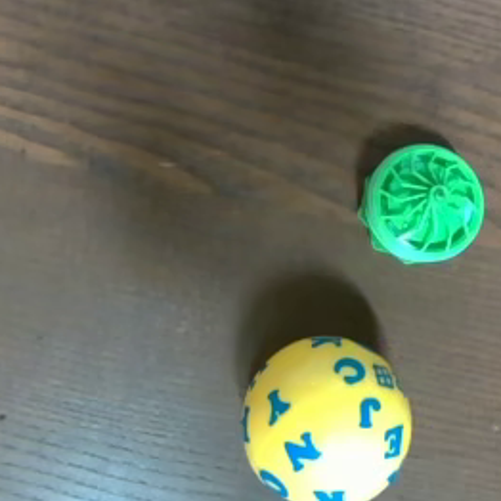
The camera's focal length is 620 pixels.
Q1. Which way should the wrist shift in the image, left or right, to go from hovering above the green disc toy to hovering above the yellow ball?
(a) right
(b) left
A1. b

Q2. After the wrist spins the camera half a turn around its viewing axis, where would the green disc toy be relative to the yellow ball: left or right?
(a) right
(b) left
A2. b

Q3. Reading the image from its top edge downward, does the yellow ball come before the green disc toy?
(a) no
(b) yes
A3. a

